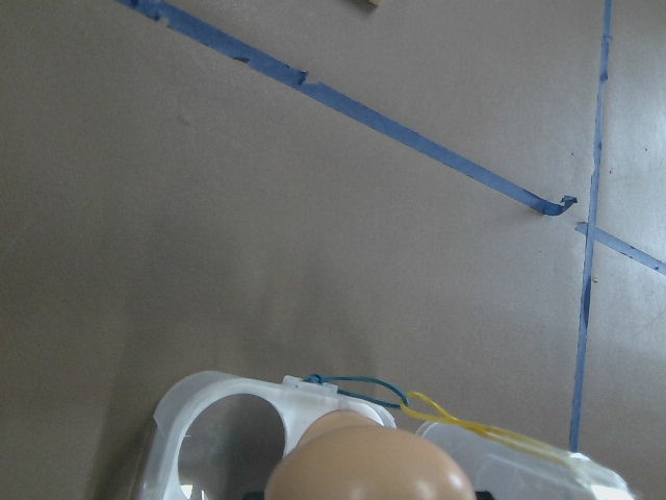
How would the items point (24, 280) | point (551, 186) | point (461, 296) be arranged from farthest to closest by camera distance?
1. point (551, 186)
2. point (461, 296)
3. point (24, 280)

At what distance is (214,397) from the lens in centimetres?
17.4

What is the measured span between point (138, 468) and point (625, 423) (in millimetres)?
379

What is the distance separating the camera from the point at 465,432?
195mm

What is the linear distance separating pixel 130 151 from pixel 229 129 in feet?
0.15

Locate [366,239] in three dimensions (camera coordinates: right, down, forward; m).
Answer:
(0.018, -0.007, 0.257)

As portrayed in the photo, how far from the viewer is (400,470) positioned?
142mm

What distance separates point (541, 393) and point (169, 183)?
27.9cm

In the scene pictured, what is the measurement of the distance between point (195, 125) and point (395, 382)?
0.17 meters

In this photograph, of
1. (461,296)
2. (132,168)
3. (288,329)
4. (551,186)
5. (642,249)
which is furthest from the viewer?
(642,249)

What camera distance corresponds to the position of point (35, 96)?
6.95 inches

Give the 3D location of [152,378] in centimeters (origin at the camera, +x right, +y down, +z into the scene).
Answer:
(-7.2, 5.0, 19.3)

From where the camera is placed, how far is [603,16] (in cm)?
41.2

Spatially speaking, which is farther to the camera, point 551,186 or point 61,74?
point 551,186

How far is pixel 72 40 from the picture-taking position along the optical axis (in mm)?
184

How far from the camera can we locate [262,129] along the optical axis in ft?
0.74

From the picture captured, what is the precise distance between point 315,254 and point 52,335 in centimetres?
11.7

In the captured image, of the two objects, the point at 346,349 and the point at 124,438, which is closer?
the point at 124,438

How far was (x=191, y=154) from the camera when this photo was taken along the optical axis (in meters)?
0.21

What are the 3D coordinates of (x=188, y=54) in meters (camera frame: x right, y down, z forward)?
(-0.063, -0.086, 0.209)

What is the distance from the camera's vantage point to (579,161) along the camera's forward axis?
0.38m

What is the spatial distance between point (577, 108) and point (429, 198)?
18.4cm

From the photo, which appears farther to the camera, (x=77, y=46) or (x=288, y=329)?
(x=288, y=329)
